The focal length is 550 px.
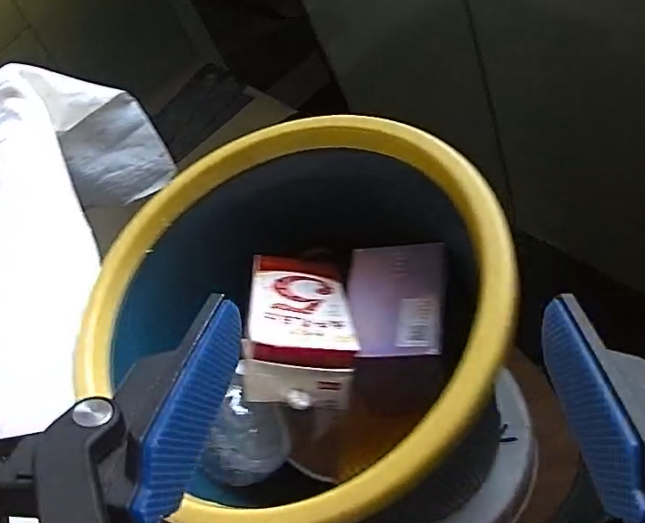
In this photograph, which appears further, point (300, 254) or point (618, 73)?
point (618, 73)

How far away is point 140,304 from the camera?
0.318m

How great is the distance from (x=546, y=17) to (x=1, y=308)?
0.531 metres

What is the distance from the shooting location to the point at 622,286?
80.2 centimetres

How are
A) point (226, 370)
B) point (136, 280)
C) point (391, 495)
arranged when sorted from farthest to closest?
1. point (136, 280)
2. point (391, 495)
3. point (226, 370)

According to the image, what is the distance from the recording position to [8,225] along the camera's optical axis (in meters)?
0.302

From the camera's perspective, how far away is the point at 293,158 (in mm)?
323

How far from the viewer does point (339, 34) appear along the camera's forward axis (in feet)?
2.806

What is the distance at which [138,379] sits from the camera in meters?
0.093

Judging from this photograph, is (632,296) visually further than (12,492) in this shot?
Yes

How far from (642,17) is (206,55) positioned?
147.7cm

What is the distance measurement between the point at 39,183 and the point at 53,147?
0.064m

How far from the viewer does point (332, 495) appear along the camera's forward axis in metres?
0.187

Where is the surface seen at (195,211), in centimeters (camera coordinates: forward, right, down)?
(33.5, -7.9, -2.9)

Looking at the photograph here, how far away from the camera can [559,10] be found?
458 mm

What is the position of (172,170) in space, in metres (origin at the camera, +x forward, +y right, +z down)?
(0.592, -0.169, -0.097)

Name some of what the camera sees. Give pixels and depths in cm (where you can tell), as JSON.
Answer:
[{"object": "clear bottle", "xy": [244, 432]}, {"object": "bin", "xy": [298, 517], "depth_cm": 18.7}, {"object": "purple box", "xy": [396, 298], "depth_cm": 29.5}, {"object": "red-and-white carton", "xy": [300, 312], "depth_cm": 28.7}]

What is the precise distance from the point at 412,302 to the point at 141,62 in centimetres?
154.7
